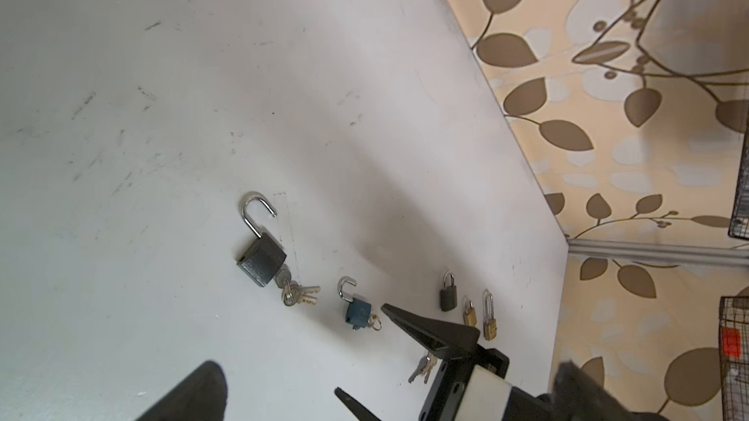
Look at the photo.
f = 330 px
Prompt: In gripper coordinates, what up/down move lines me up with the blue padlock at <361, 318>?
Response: Go 7.0 in down.

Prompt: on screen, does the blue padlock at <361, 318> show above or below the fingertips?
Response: The blue padlock at <361, 318> appears above the fingertips in the camera image.

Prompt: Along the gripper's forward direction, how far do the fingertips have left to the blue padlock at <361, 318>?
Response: Around 7.7 in forward.

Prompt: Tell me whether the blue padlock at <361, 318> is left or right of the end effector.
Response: From what I can see, left.

